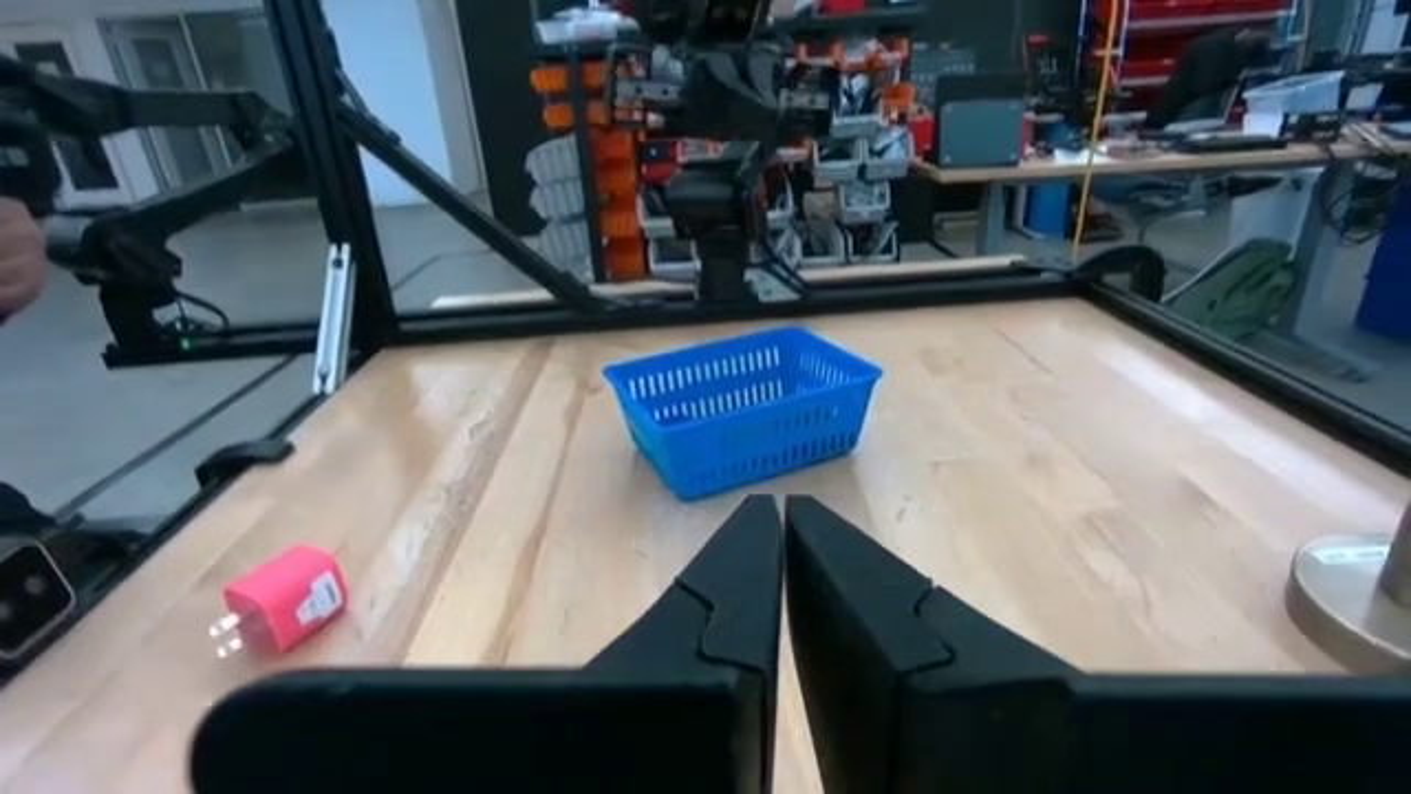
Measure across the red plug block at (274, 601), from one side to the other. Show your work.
True size ~ 3.9 cm
Opposite edges: (256, 570), (298, 643)
Size in the image = sqrt((298 - 256)**2 + (643 - 570)**2) = 84 px
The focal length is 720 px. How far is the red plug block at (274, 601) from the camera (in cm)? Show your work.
Depth = focal length * true size / size in the image = 720 * 3.9 / 84 = 33.4 cm
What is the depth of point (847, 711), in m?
0.073
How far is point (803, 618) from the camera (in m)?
0.089
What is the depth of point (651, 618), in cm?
6.6
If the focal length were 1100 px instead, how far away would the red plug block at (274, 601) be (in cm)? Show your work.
Depth = focal length * true size / size in the image = 1100 * 3.9 / 84 = 51.1 cm
